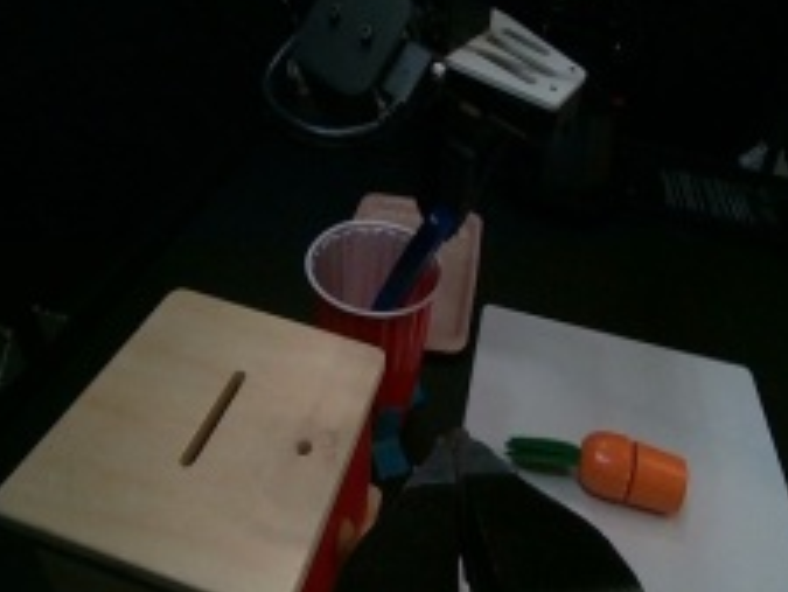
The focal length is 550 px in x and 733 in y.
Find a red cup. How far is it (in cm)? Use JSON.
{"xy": [344, 267], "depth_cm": 45.3}
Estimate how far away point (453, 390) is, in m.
0.528
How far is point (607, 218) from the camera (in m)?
0.764
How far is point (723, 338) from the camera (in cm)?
63.0
